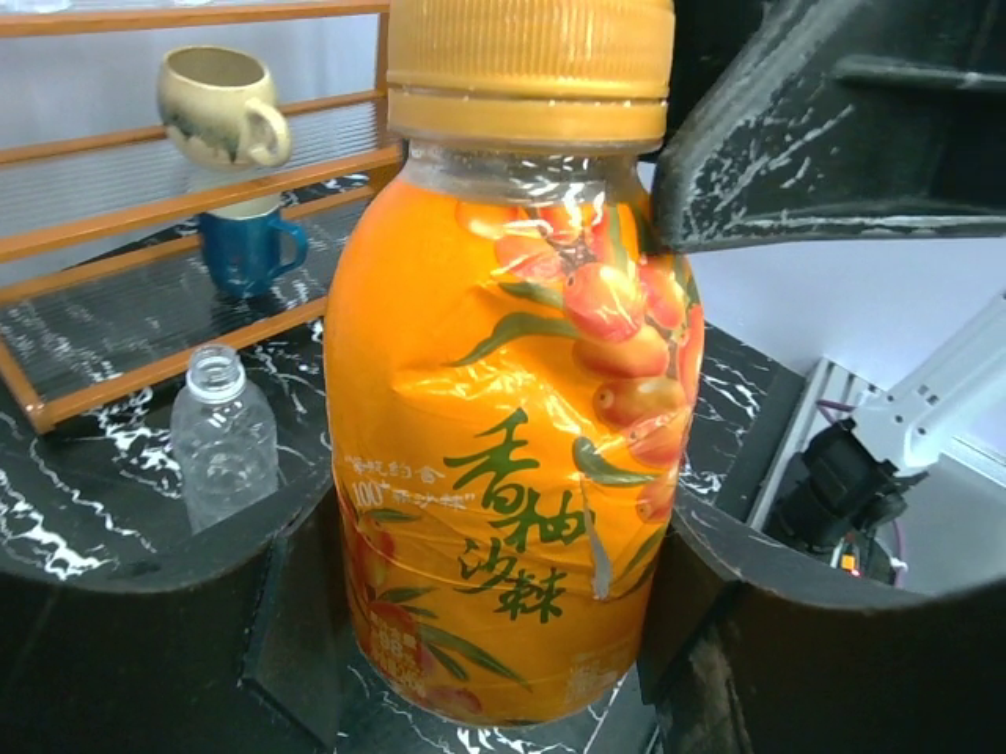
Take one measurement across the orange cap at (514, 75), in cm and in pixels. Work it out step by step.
Physical size ≈ 3.7 cm
Edge pixels: (389, 75), (668, 75)
Size in the image = 668 - 389 = 279 px
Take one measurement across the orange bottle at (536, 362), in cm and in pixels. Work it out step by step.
Physical size ≈ 5.5 cm
Edge pixels: (326, 362), (698, 362)
Size in the image = 698 - 326 = 372 px
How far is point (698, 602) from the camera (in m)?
0.09
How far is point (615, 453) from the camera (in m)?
0.09
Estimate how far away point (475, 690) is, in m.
0.10
